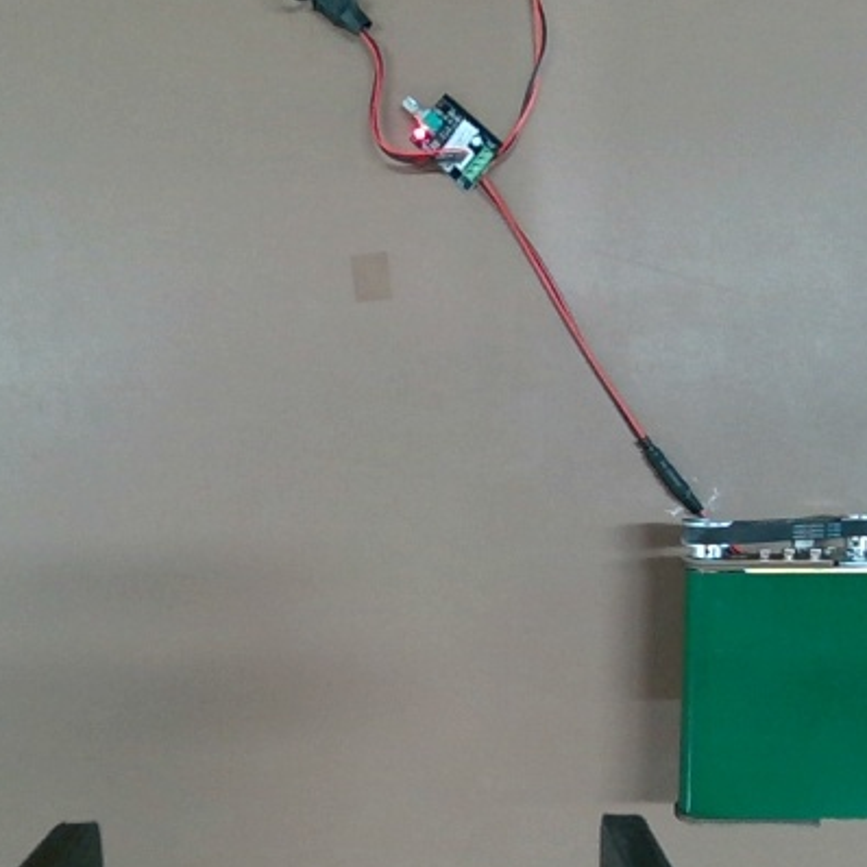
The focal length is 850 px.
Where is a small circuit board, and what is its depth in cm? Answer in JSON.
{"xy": [469, 149], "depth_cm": 51.4}
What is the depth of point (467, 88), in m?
0.52
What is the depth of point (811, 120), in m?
0.51
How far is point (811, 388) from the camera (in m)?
0.53
